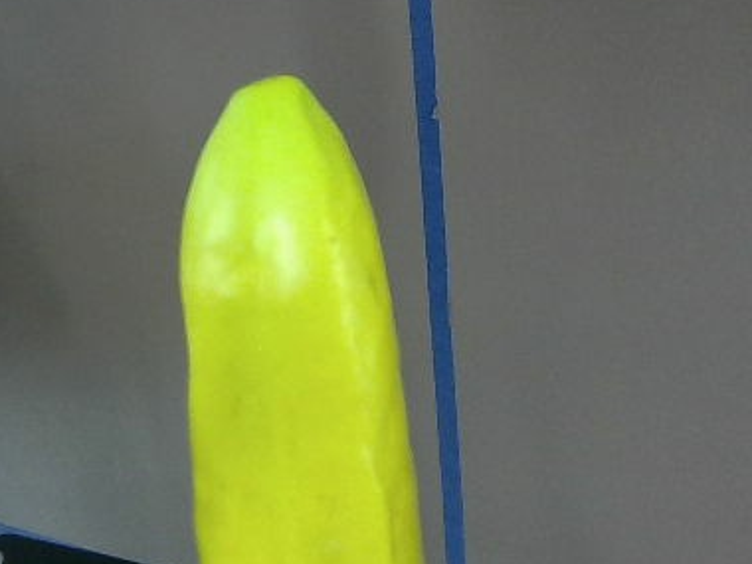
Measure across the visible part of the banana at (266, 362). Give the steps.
Real span ≈ 3.3 cm
Edge pixels: (190, 370), (397, 350)
Span in pixels = sqrt((397 - 190)^2 + (370 - 350)^2) = 208 px
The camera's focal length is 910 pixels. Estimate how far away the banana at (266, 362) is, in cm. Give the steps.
Depth = focal length * real span / span in pixels = 910 * 3.3 / 208 = 14.4 cm
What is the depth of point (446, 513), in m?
0.455
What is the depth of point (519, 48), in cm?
37.6
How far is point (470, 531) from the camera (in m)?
0.451
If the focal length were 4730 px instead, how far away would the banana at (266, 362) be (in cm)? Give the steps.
Depth = focal length * real span / span in pixels = 4730 * 3.3 / 208 = 75.0 cm
